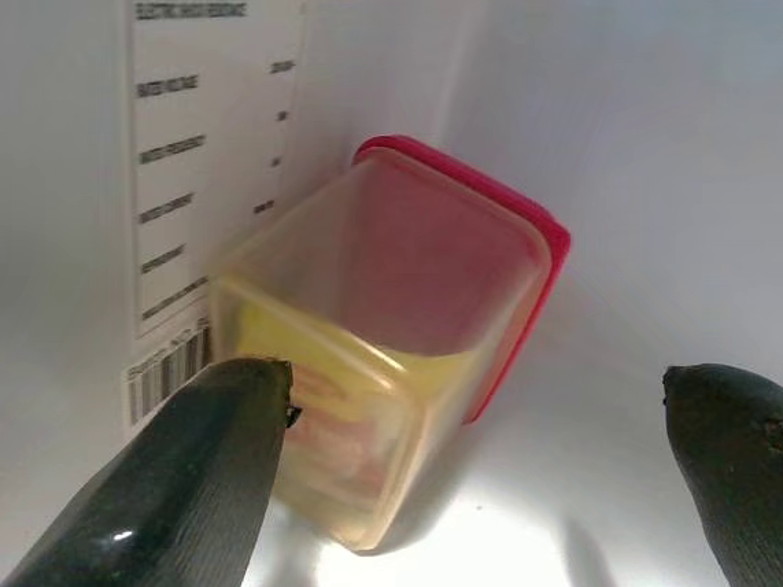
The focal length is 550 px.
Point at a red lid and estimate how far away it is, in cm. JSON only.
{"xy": [464, 172], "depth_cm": 17.0}
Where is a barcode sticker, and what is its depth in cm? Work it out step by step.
Position in the image: (159, 376)
Opposite edges: (126, 405), (209, 327)
Size in the image = √((209 − 126)² + (405 − 327)²) = 114 px
Physical size ≈ 2.3 cm
Distance = focal length × physical size ÷ size in the image = 550 × 2.3 ÷ 114 = 11.1 cm
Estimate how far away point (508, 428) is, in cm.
19.6
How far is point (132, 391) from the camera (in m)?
0.108
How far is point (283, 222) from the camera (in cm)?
12.9
